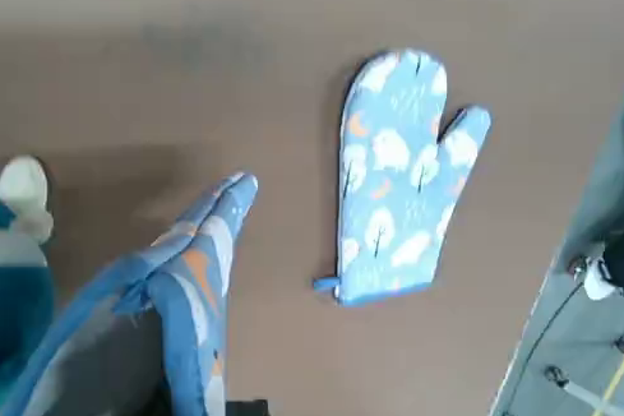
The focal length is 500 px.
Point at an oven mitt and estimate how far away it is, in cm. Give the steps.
Location: (402, 174)
Opposite edges: (347, 304), (437, 60)
Apparent size = sqrt((437 - 347)^2 + (304 - 60)^2) = 260 px
Actual size: about 25.8 cm
Depth = focal length * actual size / apparent size = 500 * 25.8 / 260 = 49.6 cm
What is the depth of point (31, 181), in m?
0.369
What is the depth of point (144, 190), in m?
0.427
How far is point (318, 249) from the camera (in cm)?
52.2
